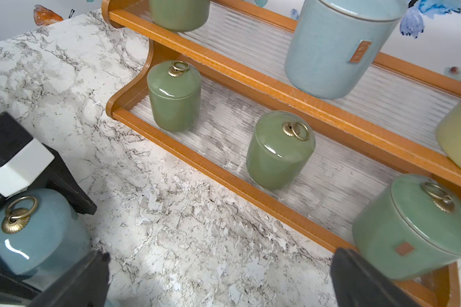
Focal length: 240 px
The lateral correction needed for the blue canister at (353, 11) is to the right.
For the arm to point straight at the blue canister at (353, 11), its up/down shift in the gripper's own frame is 82 mm up.
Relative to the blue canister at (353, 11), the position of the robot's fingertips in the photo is lower.
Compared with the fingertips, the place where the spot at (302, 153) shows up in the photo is higher.
